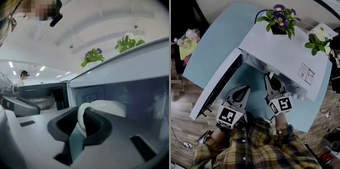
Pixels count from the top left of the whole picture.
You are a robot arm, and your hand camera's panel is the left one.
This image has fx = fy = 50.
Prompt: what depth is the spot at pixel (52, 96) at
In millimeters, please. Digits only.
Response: 209

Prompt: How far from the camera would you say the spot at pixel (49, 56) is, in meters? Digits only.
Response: 2.128

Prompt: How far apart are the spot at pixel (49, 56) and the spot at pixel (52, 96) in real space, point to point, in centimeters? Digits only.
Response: 304.2

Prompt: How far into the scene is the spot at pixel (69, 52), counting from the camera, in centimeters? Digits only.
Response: 316.5

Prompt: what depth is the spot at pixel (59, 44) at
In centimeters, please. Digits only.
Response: 226.5

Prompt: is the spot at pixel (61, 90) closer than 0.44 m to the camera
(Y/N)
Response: Y.

